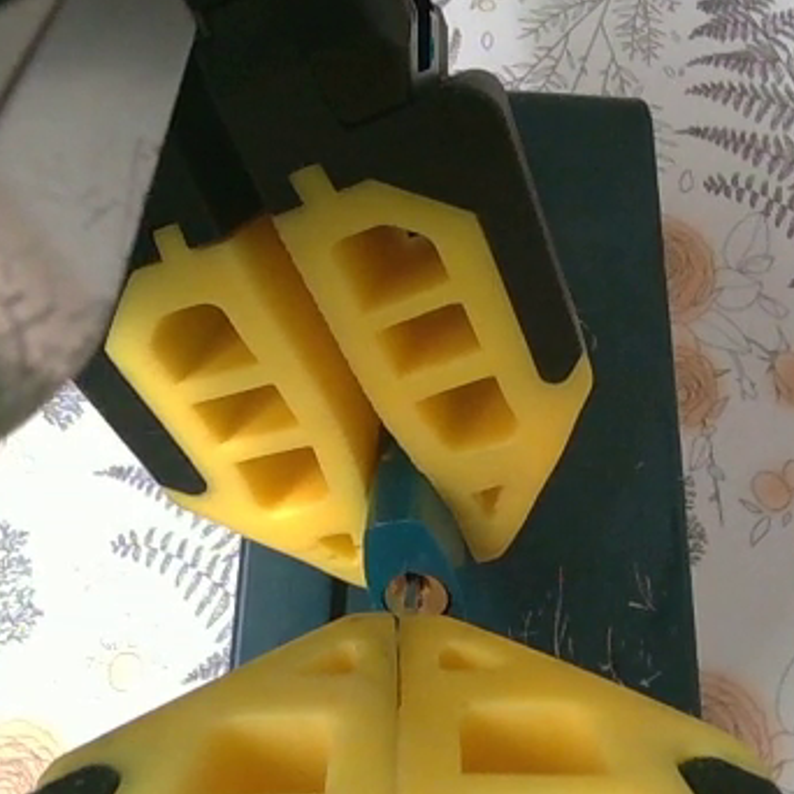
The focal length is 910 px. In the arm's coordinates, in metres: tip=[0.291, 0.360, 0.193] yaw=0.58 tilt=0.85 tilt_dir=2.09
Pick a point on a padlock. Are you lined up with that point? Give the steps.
Padlock: at (405, 542)
Where the gripper would land, going straight down: (350, 678)
Error right in the image ≈ 0.002 m
Error up in the image ≈ 0.014 m
Image right, in the arm's axes = (cos(yaw), sin(yaw)) = (cos(0.58), sin(0.58)) = (0.836, 0.548)
Image up, in the arm's axes = (-sin(yaw), cos(yaw)) = (-0.548, 0.836)
Move = error right × image right + error up × image up = 0.002 × (0.836, 0.548) + 0.014 × (-0.548, 0.836) = (-0.006, 0.013) m
Goal = tip + move = (0.291, 0.360) + (-0.006, 0.013) = (0.285, 0.373) m
Distance to move = √((-0.006)² + 0.013²) = 0.014 m
Lined up (within 0.02 m)? 0.014 < 0.02, so yes
